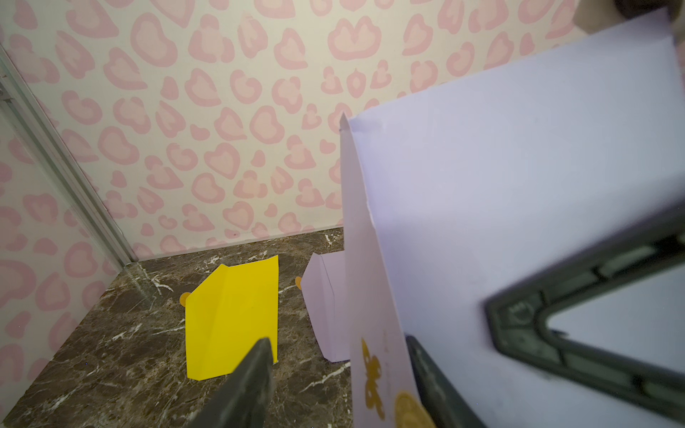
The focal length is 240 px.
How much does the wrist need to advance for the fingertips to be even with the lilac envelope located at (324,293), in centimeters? ~27.1 centimeters.
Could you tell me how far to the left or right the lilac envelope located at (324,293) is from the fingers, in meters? Left by 0.019 meters.
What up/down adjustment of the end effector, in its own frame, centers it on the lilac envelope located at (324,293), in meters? Down by 0.236 meters.
